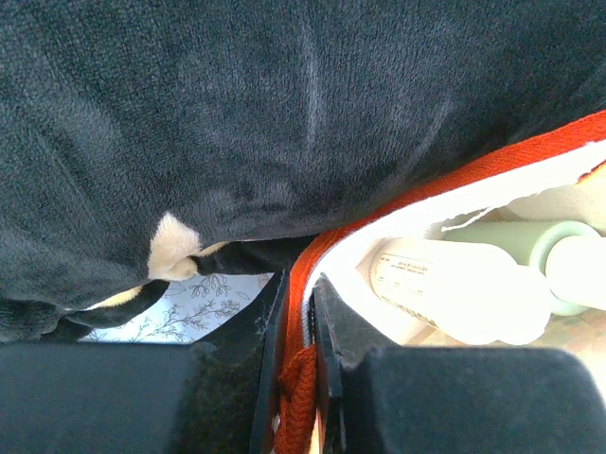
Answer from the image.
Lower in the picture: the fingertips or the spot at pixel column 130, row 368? The spot at pixel column 130, row 368.
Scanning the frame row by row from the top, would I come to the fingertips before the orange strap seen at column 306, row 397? Yes.
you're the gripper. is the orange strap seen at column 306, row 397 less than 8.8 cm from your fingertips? Yes.
